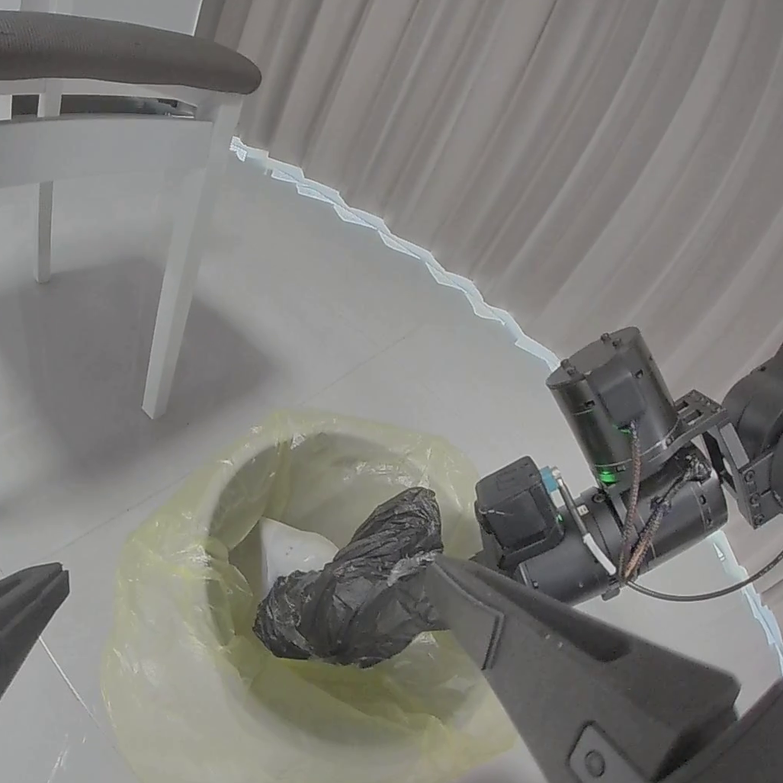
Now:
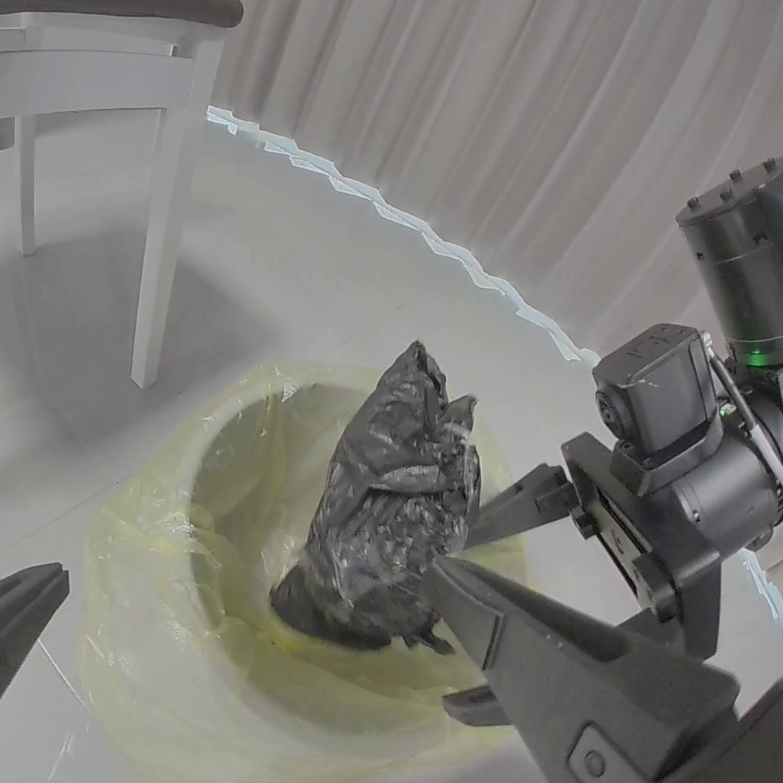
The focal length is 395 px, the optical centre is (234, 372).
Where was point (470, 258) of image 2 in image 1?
[472, 288]
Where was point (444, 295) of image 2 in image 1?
[445, 326]
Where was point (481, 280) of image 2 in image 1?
[482, 310]
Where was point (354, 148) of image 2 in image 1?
[359, 179]
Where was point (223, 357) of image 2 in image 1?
[229, 390]
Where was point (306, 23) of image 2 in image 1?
[314, 54]
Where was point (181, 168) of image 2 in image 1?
[198, 220]
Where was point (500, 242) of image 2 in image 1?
[501, 274]
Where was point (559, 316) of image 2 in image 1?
[558, 347]
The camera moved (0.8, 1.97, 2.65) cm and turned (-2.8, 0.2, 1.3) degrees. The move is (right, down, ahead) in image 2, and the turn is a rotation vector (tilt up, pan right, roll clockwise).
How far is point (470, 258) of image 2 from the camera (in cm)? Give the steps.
In image 1: (472, 288)
Lens distortion: too large to triangulate
Depth by eye ≈ 122.4 cm
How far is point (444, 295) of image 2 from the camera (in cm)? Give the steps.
In image 1: (445, 326)
Lens distortion: too large to triangulate
Depth by eye ≈ 100.1 cm
